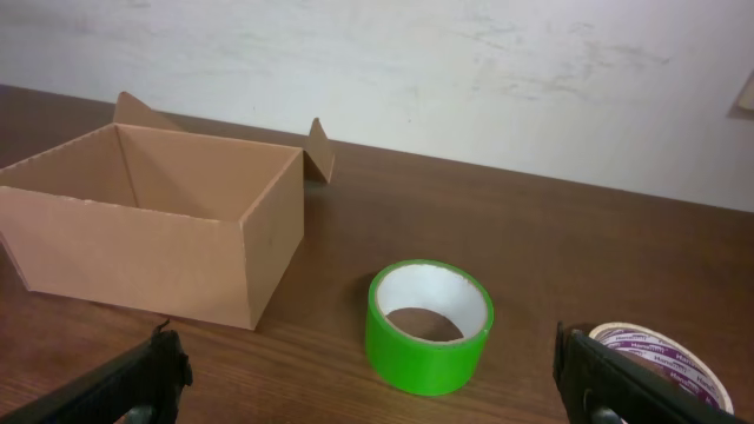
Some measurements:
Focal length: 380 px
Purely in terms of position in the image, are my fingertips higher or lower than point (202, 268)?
The fingertips are lower in the image.
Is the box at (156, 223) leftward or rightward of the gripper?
Easy: left.
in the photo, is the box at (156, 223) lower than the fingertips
No.
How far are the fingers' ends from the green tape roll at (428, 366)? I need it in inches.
The green tape roll at (428, 366) is 6.7in away.
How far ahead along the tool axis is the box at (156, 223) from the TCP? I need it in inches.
Around 6.0in to go.
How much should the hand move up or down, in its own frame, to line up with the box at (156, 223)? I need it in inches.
It's 1.6in down.
